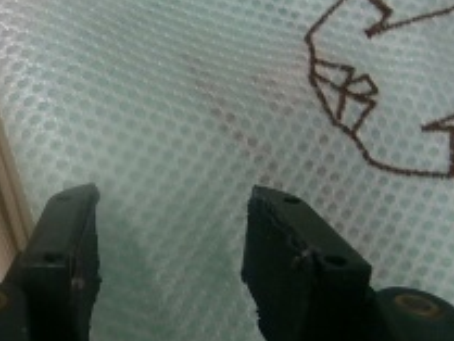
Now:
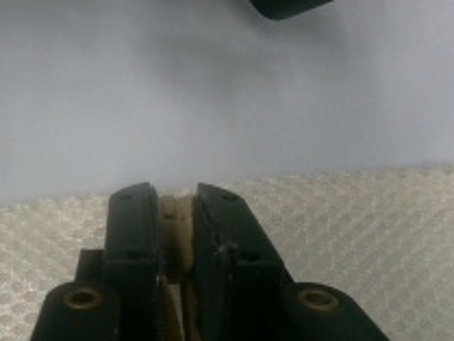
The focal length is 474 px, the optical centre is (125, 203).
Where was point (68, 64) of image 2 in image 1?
out of view
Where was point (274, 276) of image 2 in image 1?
on the gripper
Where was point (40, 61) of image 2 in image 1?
out of view
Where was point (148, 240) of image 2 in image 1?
on the gripper
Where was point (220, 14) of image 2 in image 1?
out of view
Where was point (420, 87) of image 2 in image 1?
out of view
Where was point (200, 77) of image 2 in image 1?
out of view
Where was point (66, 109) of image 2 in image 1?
out of view
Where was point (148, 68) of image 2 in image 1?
out of view
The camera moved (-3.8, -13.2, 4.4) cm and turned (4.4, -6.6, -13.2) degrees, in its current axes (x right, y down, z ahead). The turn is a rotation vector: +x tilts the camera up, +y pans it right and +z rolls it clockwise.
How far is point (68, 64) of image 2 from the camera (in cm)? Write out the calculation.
Same point in image 1: out of view, so can't triangulate
Estimated depth ~ 15.0 cm
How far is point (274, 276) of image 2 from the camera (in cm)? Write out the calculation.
Same point in image 1: it moves with the camera, so can't triangulate
Estimated depth ~ 6.8 cm
